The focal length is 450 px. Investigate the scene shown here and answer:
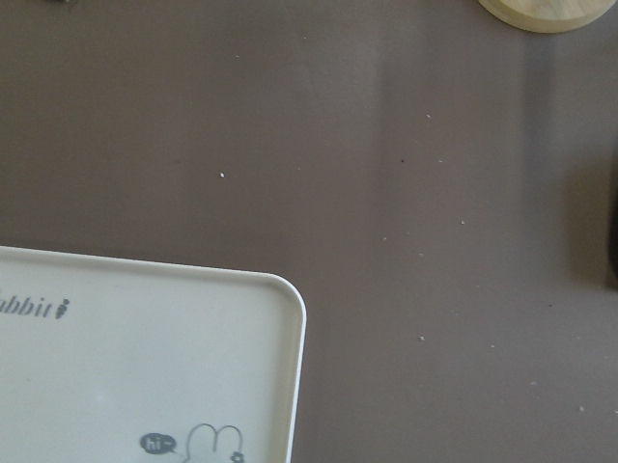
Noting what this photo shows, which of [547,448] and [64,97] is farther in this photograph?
[64,97]

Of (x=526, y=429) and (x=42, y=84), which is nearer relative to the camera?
(x=526, y=429)

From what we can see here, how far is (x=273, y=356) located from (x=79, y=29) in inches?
12.56

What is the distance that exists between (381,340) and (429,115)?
19.0 centimetres

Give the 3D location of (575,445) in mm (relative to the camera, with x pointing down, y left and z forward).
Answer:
(170, -208, 349)

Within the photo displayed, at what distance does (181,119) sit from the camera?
372mm

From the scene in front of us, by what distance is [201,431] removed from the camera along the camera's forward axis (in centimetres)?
34.8

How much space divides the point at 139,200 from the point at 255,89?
0.133 metres

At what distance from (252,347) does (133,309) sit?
0.328ft

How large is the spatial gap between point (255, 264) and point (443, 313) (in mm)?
156

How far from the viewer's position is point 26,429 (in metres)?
0.348

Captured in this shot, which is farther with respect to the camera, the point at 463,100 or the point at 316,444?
the point at 463,100

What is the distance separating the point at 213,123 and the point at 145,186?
0.077 meters

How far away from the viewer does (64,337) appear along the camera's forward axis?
354 mm

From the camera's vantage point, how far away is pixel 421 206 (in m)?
0.365

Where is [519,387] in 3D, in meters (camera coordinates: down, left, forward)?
(0.125, -0.165, 0.353)

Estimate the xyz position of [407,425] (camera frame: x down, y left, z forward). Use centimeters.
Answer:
(15.4, -7.6, 35.1)

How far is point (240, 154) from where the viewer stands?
369mm

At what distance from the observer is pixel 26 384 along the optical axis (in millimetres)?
351

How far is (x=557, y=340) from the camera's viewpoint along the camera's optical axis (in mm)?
356

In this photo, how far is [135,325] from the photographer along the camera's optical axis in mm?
355
